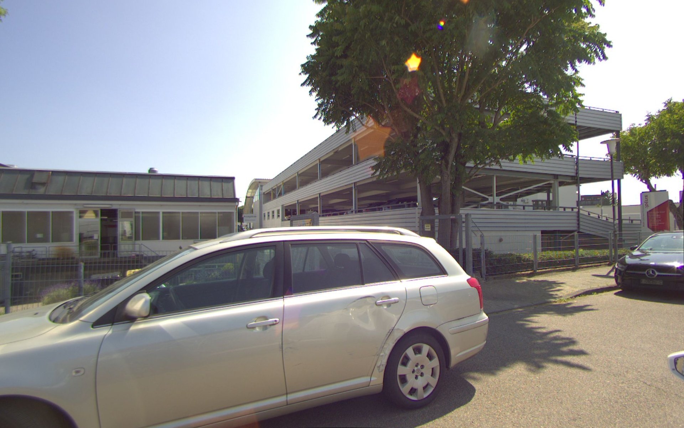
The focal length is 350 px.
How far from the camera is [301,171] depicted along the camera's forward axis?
39.6 meters

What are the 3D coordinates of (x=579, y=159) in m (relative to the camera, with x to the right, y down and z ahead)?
(14.27, -3.34, 21.27)

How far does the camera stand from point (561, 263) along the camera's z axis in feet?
37.8

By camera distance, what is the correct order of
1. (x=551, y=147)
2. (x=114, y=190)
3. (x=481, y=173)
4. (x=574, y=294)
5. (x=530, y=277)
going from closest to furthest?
(x=574, y=294), (x=530, y=277), (x=551, y=147), (x=481, y=173), (x=114, y=190)

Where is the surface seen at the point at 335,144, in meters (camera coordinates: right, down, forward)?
(-0.77, -5.49, 27.70)

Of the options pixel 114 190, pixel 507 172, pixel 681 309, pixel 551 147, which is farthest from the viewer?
pixel 114 190

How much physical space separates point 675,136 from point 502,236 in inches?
605

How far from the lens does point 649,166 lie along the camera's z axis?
2374 centimetres

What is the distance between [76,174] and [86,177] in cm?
62

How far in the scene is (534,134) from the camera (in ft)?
35.1

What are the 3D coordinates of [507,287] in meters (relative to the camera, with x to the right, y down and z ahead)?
(3.83, 1.59, 8.22)

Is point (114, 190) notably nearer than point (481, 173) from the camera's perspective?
No

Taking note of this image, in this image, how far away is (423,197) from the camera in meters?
12.8

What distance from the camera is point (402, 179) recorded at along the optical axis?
82.6 ft

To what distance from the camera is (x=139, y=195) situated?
24.4 m

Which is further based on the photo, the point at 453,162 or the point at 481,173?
the point at 481,173

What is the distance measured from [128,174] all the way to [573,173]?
2974 cm

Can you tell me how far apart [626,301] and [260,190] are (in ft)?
192

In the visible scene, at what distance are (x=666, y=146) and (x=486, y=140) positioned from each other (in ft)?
61.7

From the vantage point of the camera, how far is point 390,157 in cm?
1163

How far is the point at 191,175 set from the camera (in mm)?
26955

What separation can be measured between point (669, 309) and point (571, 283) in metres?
2.49
